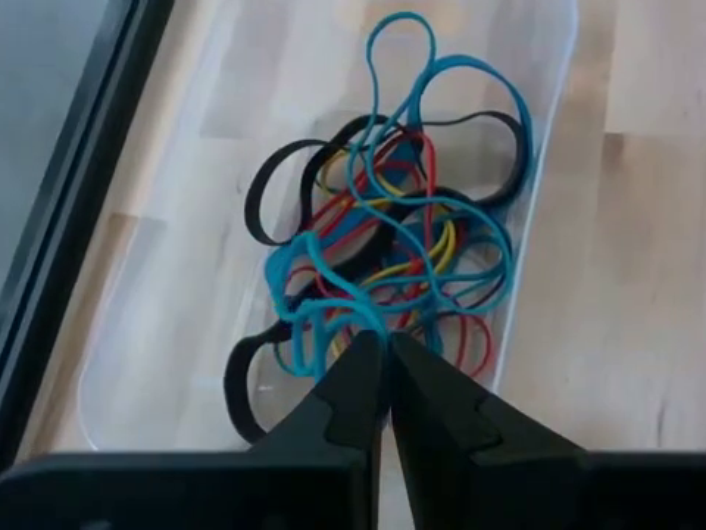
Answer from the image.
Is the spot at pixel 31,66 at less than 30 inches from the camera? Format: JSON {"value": false}
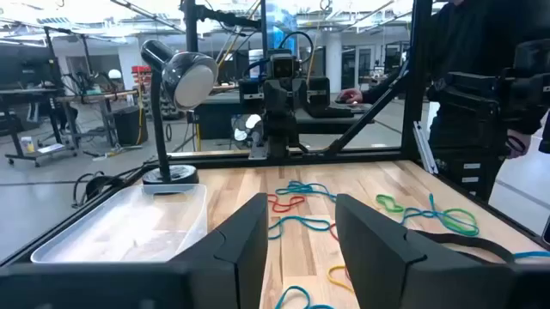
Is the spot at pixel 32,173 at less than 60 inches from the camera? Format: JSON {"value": false}
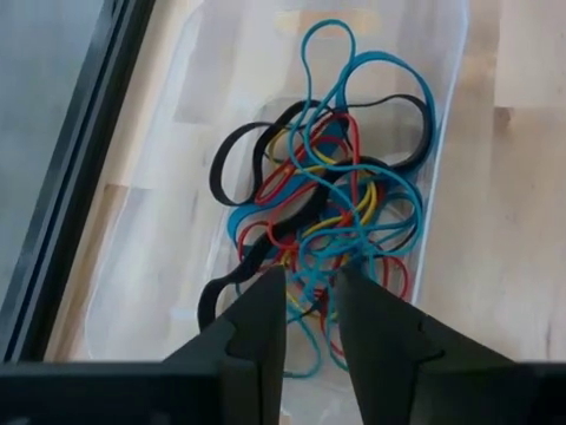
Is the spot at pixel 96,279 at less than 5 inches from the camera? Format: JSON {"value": false}
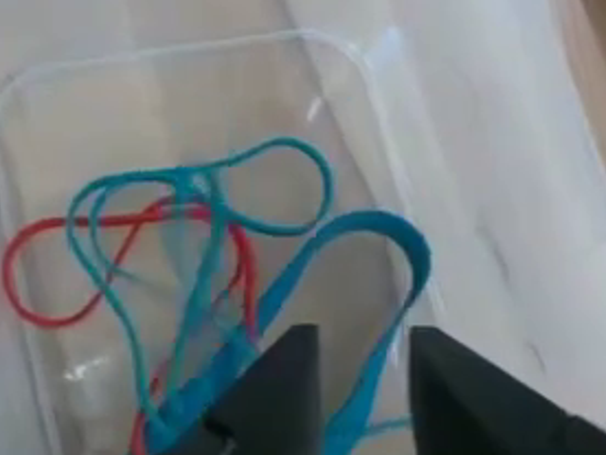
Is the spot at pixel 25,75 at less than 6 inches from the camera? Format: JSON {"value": false}
